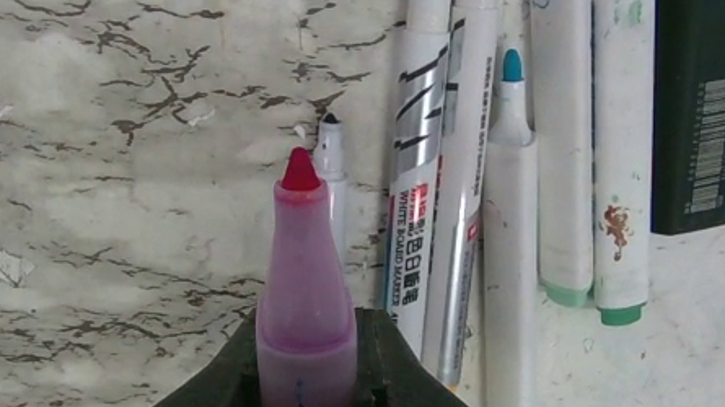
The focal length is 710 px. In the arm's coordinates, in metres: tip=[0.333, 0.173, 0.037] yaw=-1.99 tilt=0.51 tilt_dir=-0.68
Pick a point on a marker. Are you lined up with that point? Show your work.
Marker: at (307, 332)
Spot straight below the gripper: (321, 322)
Gap right in the picture ≈ -0.007 m
Gap up in the picture ≈ 0.026 m
Picture right, in the arm's axes = (cos(yaw), sin(yaw)) = (cos(-1.99), sin(-1.99)) = (-0.407, -0.913)
Picture up, in the arm's axes = (-sin(yaw), cos(yaw)) = (0.913, -0.407)
Move = gap right · picture right + gap up · picture up = -0.007 · (-0.407, -0.913) + 0.026 · (0.913, -0.407) = (0.027, -0.004) m
Target = tip + move = (0.333, 0.173) + (0.027, -0.004) = (0.360, 0.169) m
Length of the move = √(0.027² + (-0.004)²) = 0.027 m
Lined up (within 0.02 m)? 0.027 ≥ 0.02, so no
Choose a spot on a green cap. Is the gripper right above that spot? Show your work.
Green cap: at (624, 316)
Spot straight below the gripper: (321, 322)
Gap right in the picture ≈ 0.078 m
Gap up in the picture ≈ -0.012 m
Picture right, in the arm's axes = (cos(yaw), sin(yaw)) = (cos(-1.99), sin(-1.99)) = (-0.407, -0.913)
Picture up, in the arm's axes = (-sin(yaw), cos(yaw)) = (0.913, -0.407)
Move = gap right · picture right + gap up · picture up = 0.078 · (-0.407, -0.913) + (-0.012) · (0.913, -0.407) = (-0.043, -0.066) m
Target = tip + move = (0.333, 0.173) + (-0.043, -0.066) = (0.290, 0.107) m
Length of the move = √((-0.043)² + (-0.066)²) = 0.079 m
Lined up (within 0.02 m)? 0.079 ≥ 0.02, so no
